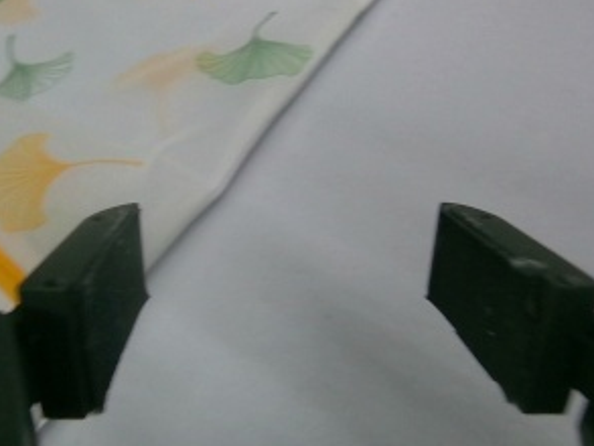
| range to the point at x=5, y=78 | 0.223 m |
| range to the point at x=349, y=191 | 0.170 m |
| range to the point at x=418, y=142 | 0.178 m |
